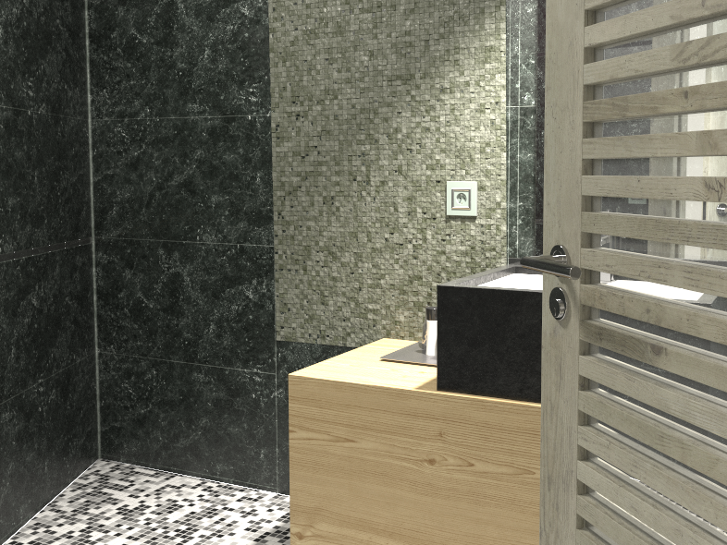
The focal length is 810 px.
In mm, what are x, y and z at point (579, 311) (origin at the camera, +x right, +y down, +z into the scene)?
(392, 72, 1442)

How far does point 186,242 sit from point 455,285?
170 cm

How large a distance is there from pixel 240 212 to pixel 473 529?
5.73 ft

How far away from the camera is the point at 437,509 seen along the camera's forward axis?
2.48 metres

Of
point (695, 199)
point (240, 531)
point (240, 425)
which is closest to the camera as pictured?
point (695, 199)

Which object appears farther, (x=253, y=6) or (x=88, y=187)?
(x=88, y=187)

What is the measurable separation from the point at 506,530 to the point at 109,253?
2410 mm

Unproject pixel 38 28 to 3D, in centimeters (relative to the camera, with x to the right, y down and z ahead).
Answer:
(-131, -100, 342)

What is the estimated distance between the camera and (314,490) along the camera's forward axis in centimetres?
270

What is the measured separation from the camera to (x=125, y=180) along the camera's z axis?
3863mm

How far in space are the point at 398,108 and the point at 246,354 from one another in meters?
1.28

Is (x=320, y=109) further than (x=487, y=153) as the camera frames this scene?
Yes

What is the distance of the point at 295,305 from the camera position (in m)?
3.45

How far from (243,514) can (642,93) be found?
2.69m

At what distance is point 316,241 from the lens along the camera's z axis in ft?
11.0

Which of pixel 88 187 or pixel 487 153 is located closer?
pixel 487 153

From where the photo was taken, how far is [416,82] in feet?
10.0

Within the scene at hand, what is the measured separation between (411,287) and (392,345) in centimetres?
24

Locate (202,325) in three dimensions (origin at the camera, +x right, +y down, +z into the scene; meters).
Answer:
(-0.71, 0.23, 3.72)

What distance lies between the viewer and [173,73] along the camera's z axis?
3655 mm

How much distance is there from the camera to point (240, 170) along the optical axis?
352 cm

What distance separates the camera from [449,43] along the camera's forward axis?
2967mm

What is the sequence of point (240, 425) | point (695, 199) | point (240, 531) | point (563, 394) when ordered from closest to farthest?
point (695, 199), point (563, 394), point (240, 531), point (240, 425)
